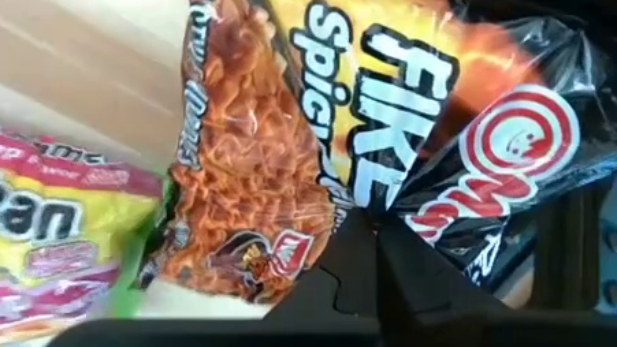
**Question:** Does the gap between the lens and the wrapper at (248, 152) exceed 160 mm? Return a boolean.
**Answer:** False

**Question:** What's the depth of the surface at (89, 58) in this frame?
**Answer:** Roughly 160 mm.

**Question:** Work out how far the surface at (214, 226) is from the camera's viewpoint.
**Answer:** Roughly 133 mm.

**Question:** Say the depth of the surface at (357, 301).
**Answer:** Roughly 64 mm.

